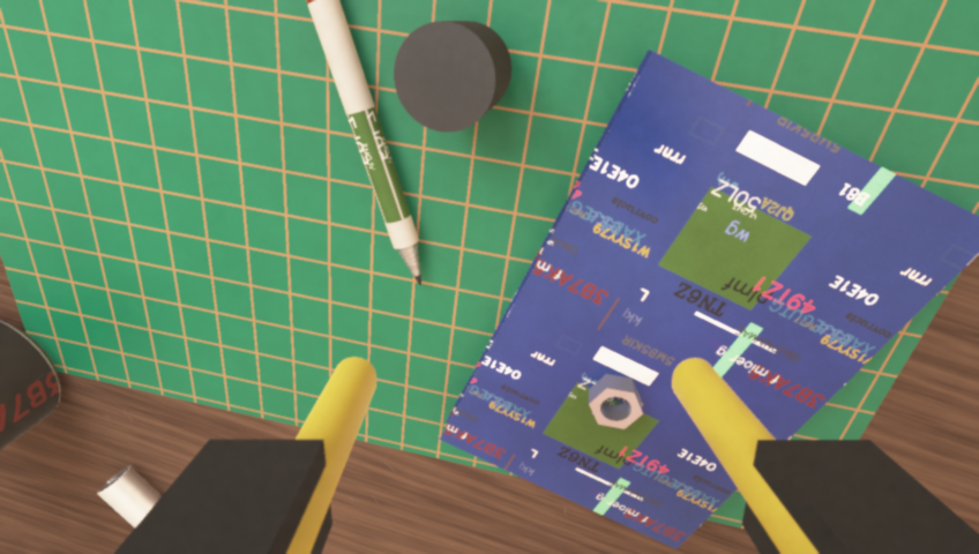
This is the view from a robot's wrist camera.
axial distance tip to the cylinder at (451,74) = 4.8 cm
tool-frame planar gripper move to the battery = 22.5 cm left, 15.6 cm down
the book lateral offset from jaws = 7.1 cm right
fingertips nearer point (365,45) or the nut = The nut
the marker distance (gripper tips) = 11.6 cm
